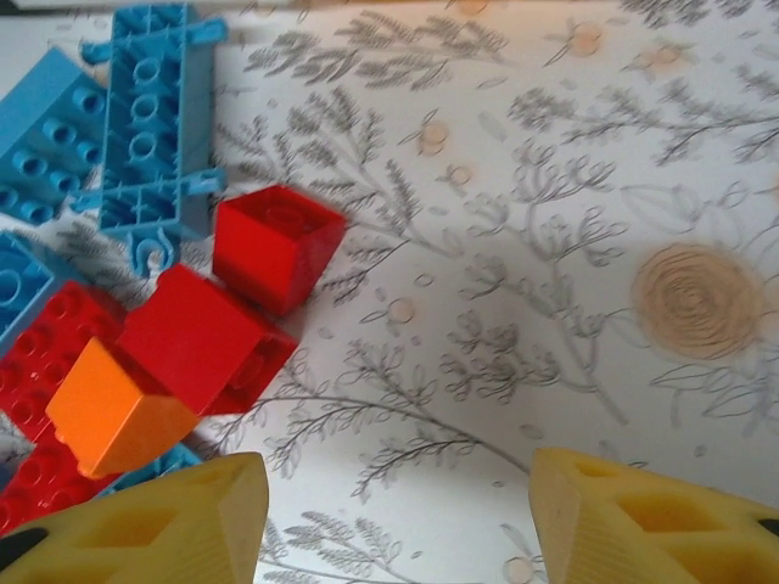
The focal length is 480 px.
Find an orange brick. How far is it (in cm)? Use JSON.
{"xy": [115, 416], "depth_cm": 13.9}
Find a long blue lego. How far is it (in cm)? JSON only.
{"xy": [52, 114], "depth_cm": 17.3}
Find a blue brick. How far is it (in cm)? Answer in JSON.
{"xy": [33, 273], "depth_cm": 17.1}
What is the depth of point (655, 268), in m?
0.16
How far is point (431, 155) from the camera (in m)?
0.18
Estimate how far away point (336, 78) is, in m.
0.19
